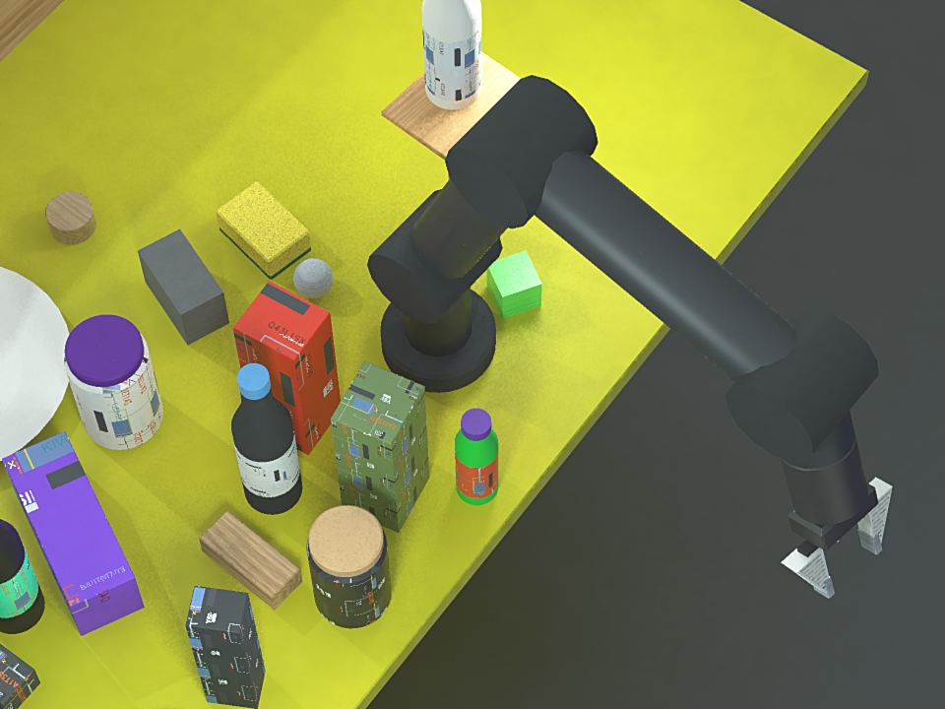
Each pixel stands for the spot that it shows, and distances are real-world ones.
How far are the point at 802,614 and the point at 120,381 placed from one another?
115.0cm

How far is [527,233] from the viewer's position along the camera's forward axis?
2.56 m

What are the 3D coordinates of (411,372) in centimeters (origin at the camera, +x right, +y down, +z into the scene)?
(-6.3, 1.9, 243.2)

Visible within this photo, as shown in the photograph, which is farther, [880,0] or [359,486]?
[880,0]

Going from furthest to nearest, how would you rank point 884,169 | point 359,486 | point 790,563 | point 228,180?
1. point 884,169
2. point 228,180
3. point 359,486
4. point 790,563

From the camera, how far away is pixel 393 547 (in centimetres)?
236.7

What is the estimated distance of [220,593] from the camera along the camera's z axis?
2.14 metres

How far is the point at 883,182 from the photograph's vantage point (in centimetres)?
343.8

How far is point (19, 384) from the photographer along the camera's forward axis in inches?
96.95

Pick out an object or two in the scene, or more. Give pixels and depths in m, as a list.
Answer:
- jar (113,382): 2.309 m

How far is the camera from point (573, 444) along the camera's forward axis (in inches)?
96.16

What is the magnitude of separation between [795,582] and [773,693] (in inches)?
6.43

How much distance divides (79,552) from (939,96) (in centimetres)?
174.1

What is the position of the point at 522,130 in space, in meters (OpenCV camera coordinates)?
(0.043, -0.194, 2.020)

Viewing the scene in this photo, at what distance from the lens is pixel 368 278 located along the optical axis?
2530 mm

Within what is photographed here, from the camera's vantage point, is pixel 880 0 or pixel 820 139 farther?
pixel 880 0

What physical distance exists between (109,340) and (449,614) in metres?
0.91

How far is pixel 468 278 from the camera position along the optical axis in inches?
91.16
